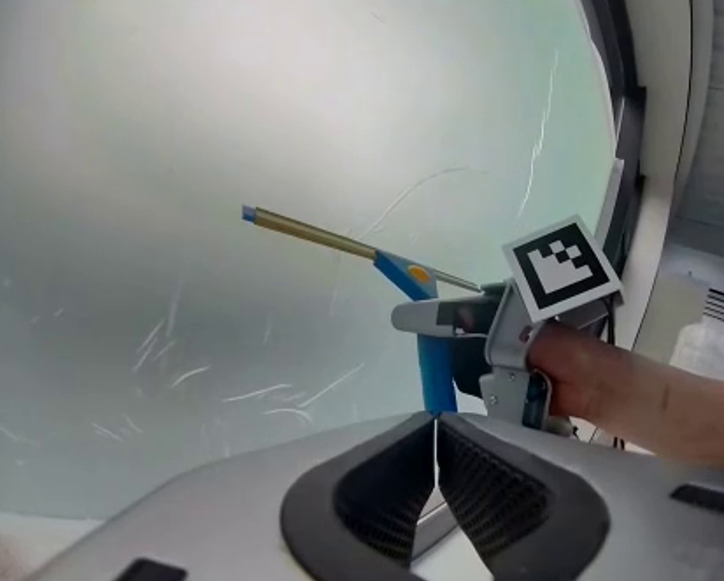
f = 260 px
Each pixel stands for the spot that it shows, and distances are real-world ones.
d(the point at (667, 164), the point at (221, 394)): 253.7 centimetres
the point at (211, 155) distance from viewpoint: 17.9 centimetres
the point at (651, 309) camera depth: 113.7 centimetres
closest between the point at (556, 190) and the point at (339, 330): the point at (339, 330)
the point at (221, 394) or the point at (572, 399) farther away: the point at (221, 394)
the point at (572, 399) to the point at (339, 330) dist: 22.9 centimetres
